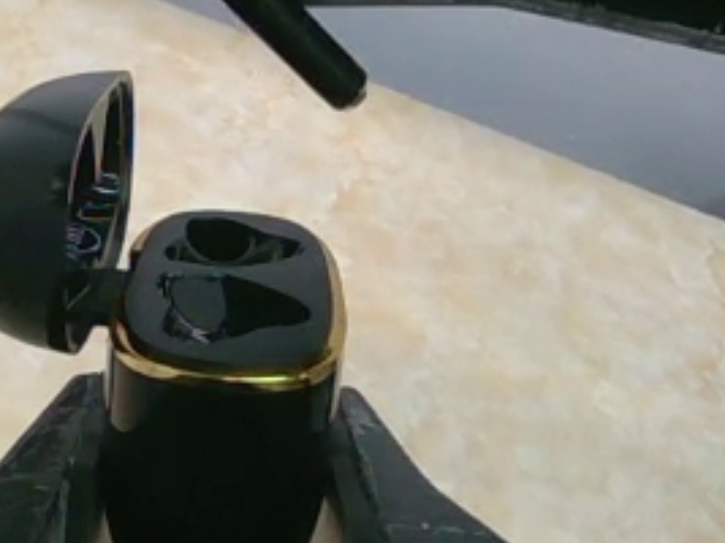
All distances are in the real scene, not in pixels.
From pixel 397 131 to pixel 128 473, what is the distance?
2.199ft

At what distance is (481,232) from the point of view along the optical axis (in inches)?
27.69

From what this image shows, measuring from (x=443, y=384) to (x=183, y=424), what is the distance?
48.7 centimetres

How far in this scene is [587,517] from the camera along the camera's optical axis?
1.790ft

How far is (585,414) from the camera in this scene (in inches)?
23.74

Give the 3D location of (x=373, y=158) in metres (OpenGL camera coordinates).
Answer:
(0.004, 0.069, -0.730)

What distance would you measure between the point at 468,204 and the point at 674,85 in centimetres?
20.6

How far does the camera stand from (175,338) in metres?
0.105

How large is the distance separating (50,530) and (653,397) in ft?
1.864

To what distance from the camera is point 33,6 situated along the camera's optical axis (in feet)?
2.456

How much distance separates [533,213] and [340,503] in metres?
0.644

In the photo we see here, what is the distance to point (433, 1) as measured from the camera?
5.70 inches

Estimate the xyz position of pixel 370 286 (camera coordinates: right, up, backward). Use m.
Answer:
(0.002, -0.008, -0.628)

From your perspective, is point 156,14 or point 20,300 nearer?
point 20,300

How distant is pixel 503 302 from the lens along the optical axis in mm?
655

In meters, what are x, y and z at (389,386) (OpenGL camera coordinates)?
(0.011, -0.055, -0.571)

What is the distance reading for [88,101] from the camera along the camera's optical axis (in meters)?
0.110

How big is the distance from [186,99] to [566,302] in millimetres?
256

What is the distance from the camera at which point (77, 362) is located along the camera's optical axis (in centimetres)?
51.5
